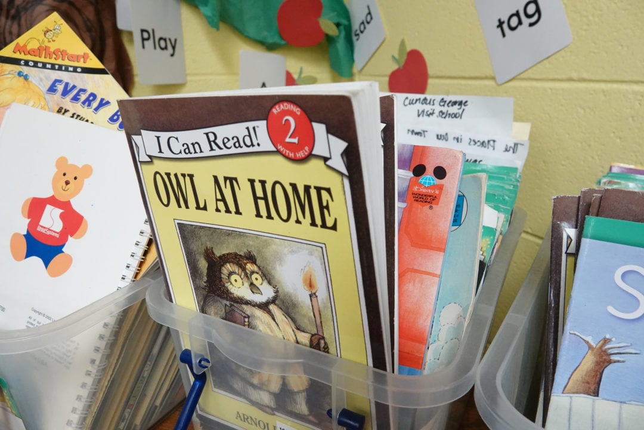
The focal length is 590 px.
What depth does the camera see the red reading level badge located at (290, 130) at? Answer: Roughly 0.341 m from the viewpoint.
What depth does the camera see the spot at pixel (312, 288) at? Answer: Roughly 0.381 m from the viewpoint.
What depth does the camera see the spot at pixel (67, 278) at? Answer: Roughly 0.497 m from the viewpoint.
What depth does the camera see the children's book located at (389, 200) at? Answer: Roughly 0.361 m from the viewpoint.
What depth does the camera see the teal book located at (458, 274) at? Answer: Roughly 0.416 m from the viewpoint.
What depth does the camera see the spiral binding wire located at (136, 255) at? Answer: Roughly 0.486 m from the viewpoint.
